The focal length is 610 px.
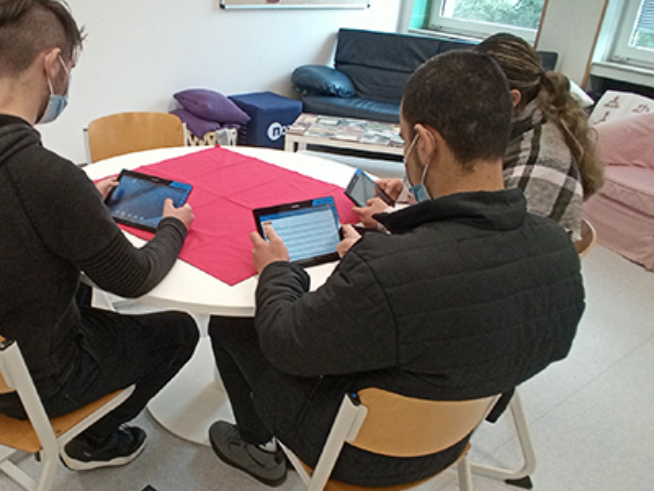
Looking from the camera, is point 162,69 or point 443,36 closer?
point 162,69

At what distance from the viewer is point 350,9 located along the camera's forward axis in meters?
4.82

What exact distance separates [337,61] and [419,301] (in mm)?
4160

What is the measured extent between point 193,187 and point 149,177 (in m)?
0.19

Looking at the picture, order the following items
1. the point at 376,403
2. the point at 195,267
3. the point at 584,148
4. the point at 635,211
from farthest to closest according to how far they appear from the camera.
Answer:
1. the point at 635,211
2. the point at 584,148
3. the point at 195,267
4. the point at 376,403

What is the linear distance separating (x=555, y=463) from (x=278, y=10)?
3.47 meters

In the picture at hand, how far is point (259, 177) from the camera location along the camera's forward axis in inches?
76.1

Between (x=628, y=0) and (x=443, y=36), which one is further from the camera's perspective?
(x=443, y=36)

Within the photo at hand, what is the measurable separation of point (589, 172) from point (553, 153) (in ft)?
0.51

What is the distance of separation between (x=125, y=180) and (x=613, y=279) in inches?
97.2

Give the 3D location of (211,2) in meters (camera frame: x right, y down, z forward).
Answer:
(-0.76, -1.58, 3.90)

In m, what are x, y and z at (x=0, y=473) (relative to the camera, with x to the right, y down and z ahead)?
(-0.91, 0.64, 1.59)

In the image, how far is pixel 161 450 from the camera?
176 cm

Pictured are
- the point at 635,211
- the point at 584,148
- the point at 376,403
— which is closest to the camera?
the point at 376,403

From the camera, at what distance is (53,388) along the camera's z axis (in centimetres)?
121

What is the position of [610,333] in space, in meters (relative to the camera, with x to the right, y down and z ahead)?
(1.14, 0.36, 2.70)

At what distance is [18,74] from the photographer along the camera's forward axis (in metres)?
1.13

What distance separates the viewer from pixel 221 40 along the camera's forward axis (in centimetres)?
408

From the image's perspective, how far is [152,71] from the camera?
12.5ft

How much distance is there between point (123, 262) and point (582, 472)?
154cm

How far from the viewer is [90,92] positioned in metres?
3.58

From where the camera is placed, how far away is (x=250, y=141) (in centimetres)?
409

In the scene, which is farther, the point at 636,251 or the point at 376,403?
the point at 636,251
